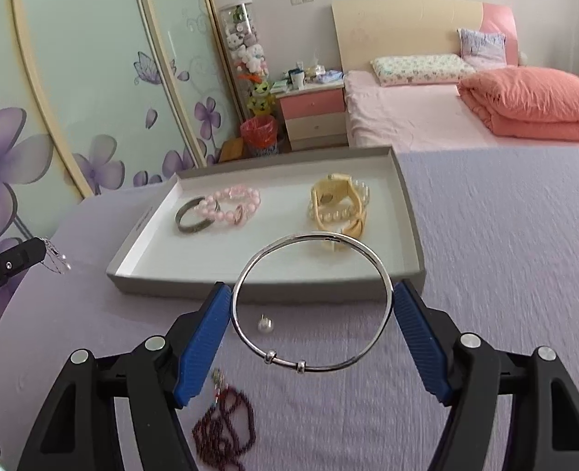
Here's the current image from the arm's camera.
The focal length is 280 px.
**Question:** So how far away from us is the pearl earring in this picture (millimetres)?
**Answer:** roughly 222 millimetres

